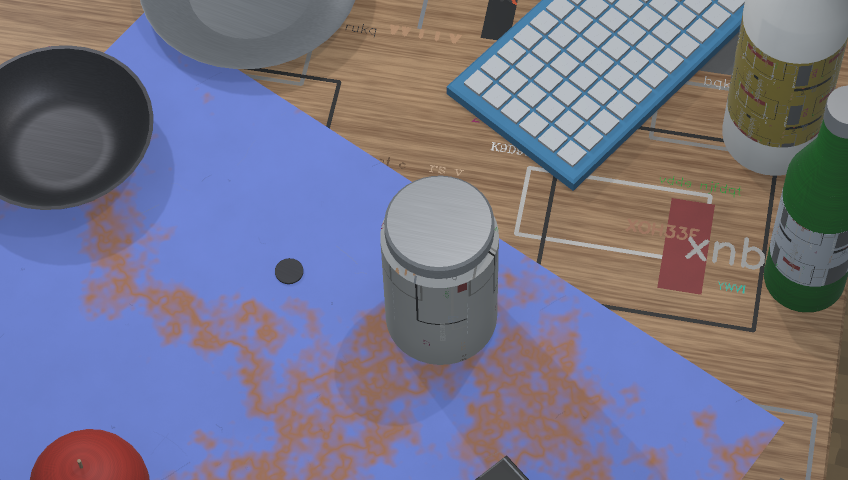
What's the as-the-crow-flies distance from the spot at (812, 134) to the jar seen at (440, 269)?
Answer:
Looks like 1.1 ft.
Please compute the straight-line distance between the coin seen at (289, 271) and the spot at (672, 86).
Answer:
1.1 ft or so.
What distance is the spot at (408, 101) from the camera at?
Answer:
I'd say 5.7 ft.
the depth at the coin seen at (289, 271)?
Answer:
5.5 ft.
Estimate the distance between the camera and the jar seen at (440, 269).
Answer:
Maybe 5.0 ft.
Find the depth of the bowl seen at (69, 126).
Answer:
5.7 ft.
